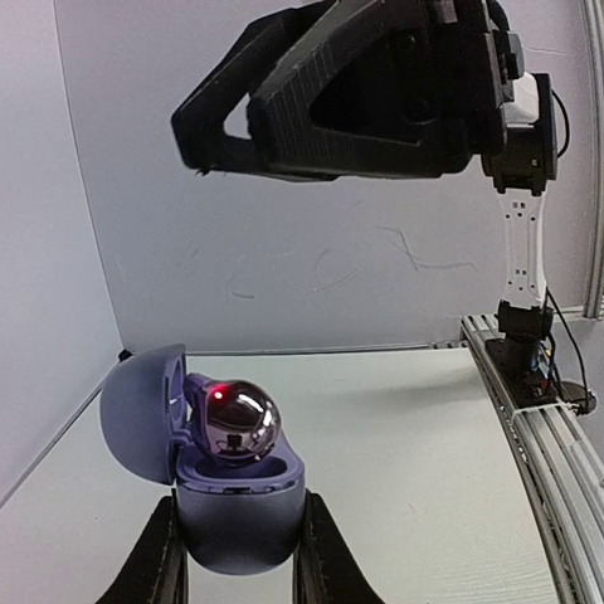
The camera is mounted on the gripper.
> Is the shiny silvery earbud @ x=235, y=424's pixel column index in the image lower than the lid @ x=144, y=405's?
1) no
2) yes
1
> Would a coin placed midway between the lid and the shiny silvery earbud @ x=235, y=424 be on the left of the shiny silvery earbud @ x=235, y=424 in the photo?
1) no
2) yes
2
